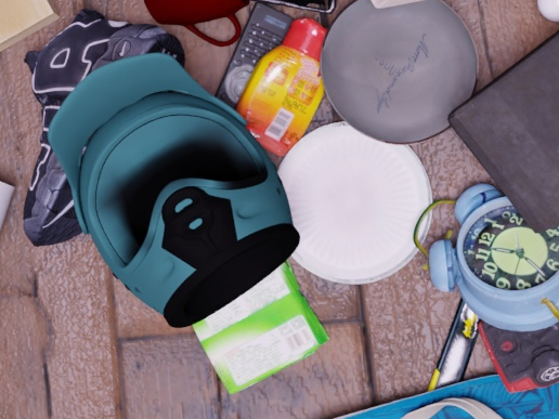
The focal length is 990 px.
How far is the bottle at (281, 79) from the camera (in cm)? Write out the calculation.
Endpoints: (322, 25), (261, 145)
True span ≈ 13.2 cm
Span in pixels = √((322 − 261)² + (145 − 25)²) = 135 px
Distance from the camera = focal length × true span / span in pixels = 990 × 13.2 / 135 = 96.8 cm
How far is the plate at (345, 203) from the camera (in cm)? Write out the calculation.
Endpoints: (346, 123), (346, 284)
True span ≈ 15.8 cm
Span in pixels = 284 − 123 = 161 px
Distance from the camera = focal length × true span / span in pixels = 990 × 15.8 / 161 = 97.2 cm
